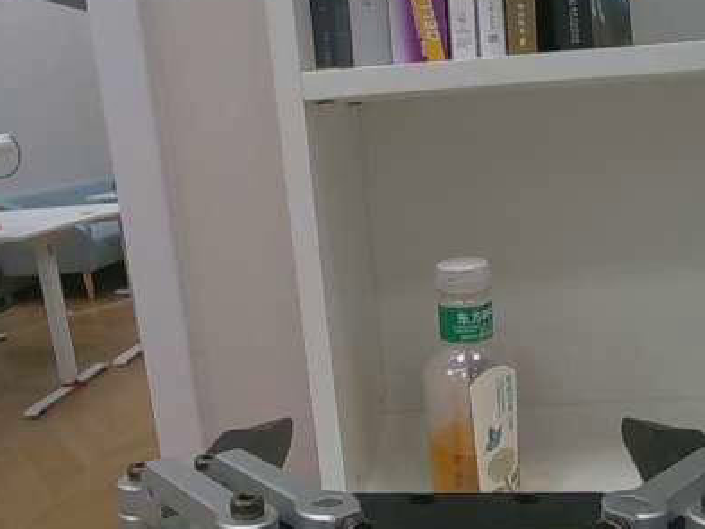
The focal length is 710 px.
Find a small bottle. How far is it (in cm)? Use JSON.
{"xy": [469, 390], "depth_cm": 51.2}
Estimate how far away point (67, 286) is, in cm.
492.0
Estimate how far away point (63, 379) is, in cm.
307.2
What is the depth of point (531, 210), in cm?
70.9
